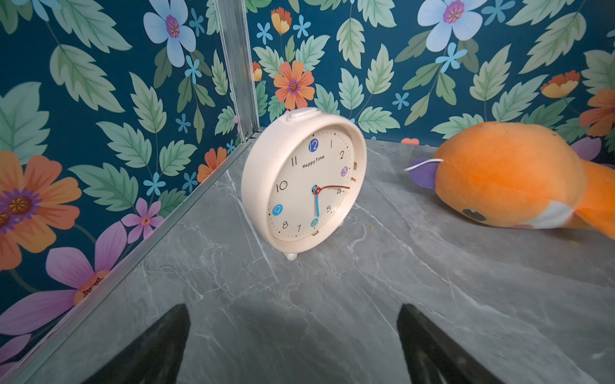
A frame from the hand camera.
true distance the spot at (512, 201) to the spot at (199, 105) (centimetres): 43
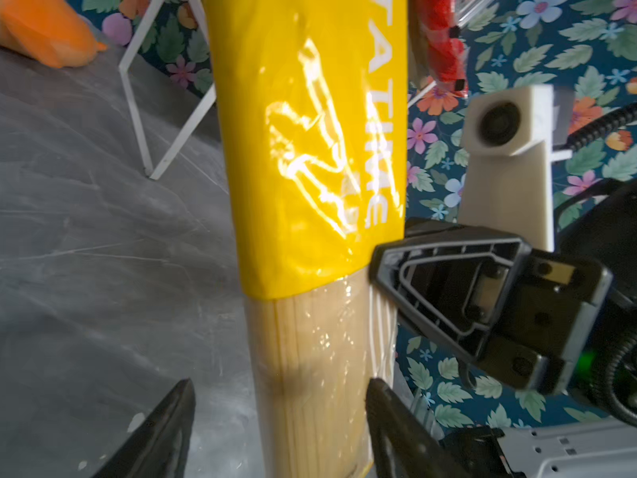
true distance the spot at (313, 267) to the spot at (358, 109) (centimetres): 6
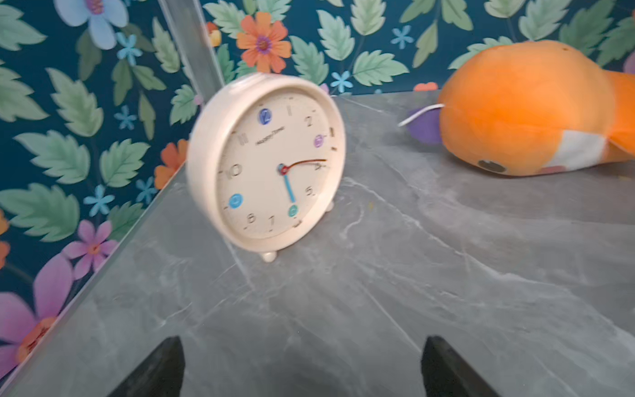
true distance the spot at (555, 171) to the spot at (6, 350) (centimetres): 49
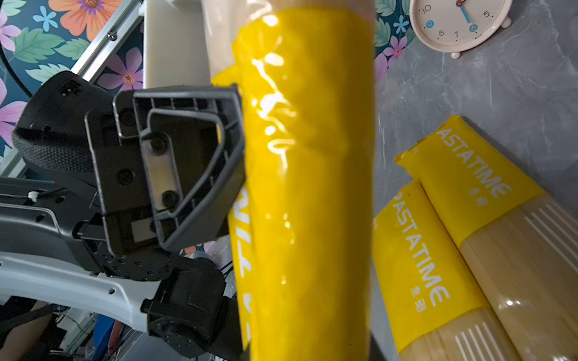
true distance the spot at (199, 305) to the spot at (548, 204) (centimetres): 35
